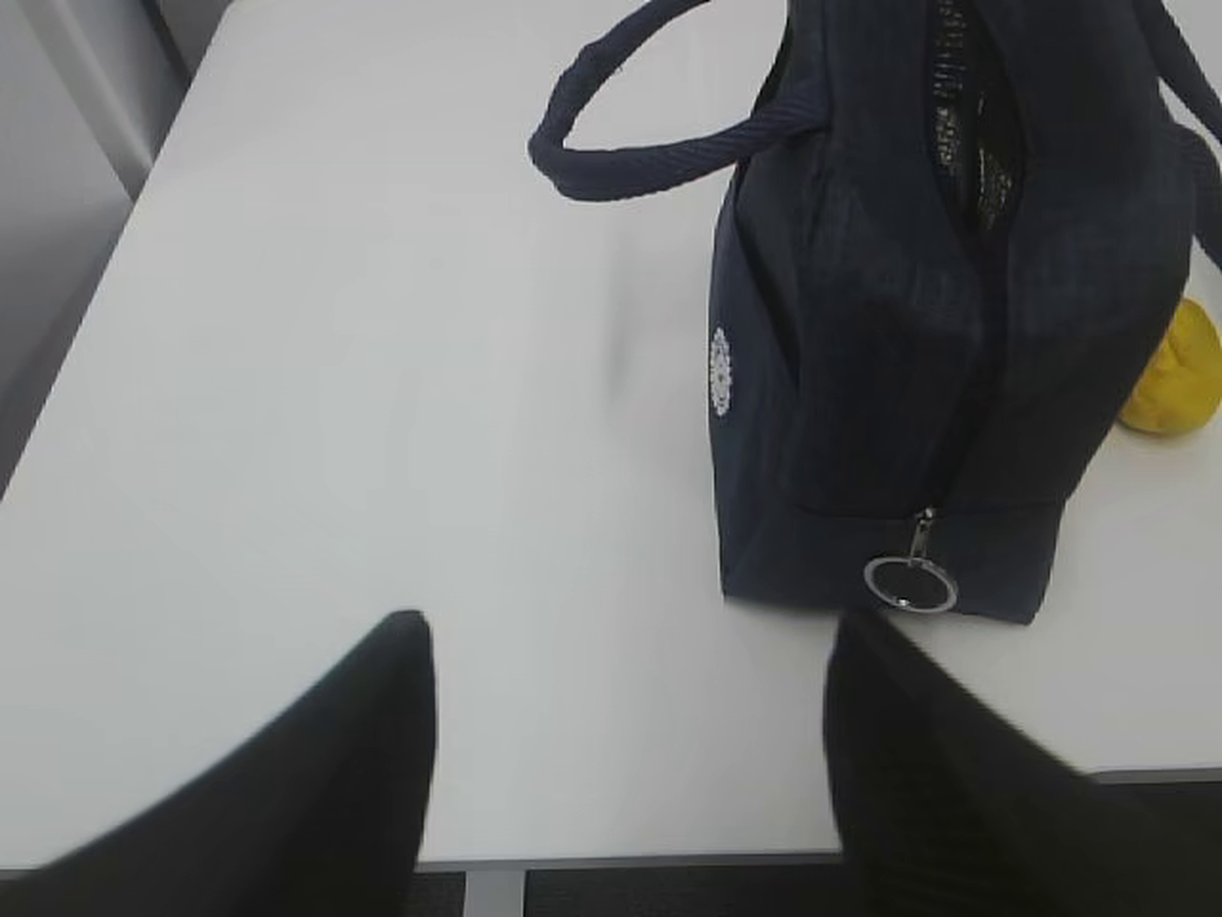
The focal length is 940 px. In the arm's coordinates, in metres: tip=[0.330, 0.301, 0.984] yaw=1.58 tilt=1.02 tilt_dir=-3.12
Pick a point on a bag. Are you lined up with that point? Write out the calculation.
Bag: at (915, 289)
Where the gripper would land, going straight down: below the image
Gap right in the image ≈ 0.070 m
Gap up in the image ≈ 0.120 m
Image right, in the arm's axes = (cos(yaw), sin(yaw)) = (cos(1.58), sin(1.58)) = (-0.009, 1.000)
Image up, in the arm's axes = (-sin(yaw), cos(yaw)) = (-1.000, -0.009)
Move = gap right × image right + gap up × image up = 0.070 × (-0.009, 1.000) + 0.120 × (-1.000, -0.009) = (-0.121, 0.069) m
Target = tip + move = (0.330, 0.301) + (-0.121, 0.069) = (0.209, 0.370) m
Distance to move = √((-0.121)² + 0.069²) = 0.139 m
Lined up (within 0.02 m)? 0.139 ≥ 0.02, so no
